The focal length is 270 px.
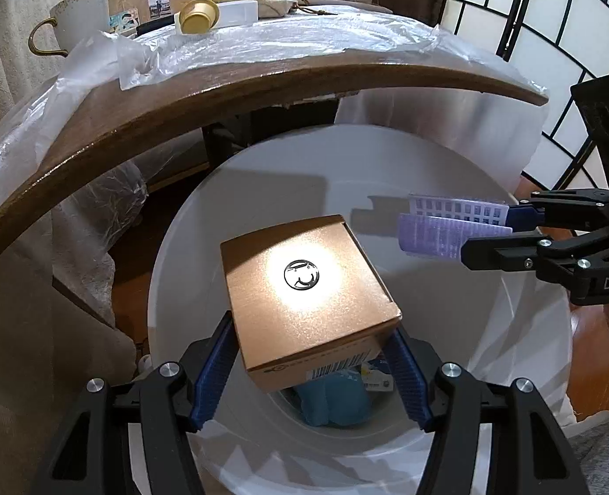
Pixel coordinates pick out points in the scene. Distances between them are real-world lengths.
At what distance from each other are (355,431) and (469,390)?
228mm

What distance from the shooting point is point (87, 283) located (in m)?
0.477

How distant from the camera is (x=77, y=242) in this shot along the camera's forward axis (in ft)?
1.437

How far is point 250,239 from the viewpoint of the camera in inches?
4.90

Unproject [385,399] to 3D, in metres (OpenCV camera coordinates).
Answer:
(0.102, 0.191, 0.292)

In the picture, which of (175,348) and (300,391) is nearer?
(175,348)

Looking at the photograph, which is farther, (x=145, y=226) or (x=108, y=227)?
(x=145, y=226)

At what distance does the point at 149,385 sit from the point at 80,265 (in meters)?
0.604

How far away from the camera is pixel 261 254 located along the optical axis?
0.119m

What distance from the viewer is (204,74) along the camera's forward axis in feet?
0.296

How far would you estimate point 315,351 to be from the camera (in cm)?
9.1

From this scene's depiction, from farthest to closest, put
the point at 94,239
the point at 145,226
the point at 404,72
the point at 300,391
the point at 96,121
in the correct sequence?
1. the point at 145,226
2. the point at 94,239
3. the point at 300,391
4. the point at 404,72
5. the point at 96,121

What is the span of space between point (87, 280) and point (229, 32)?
1.999 feet

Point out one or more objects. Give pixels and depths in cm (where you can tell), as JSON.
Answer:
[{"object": "white mug", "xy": [77, 18]}, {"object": "open white trash bin", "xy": [370, 477]}, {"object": "yellow cup", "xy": [197, 13]}, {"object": "copper-brown cardboard box", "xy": [306, 292], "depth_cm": 10.5}]

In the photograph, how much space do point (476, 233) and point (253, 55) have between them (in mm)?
159

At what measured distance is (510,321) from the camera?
0.178 m

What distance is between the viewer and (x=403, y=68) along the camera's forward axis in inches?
4.58

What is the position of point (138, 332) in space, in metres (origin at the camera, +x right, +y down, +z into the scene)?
(-0.532, 0.267, 0.715)
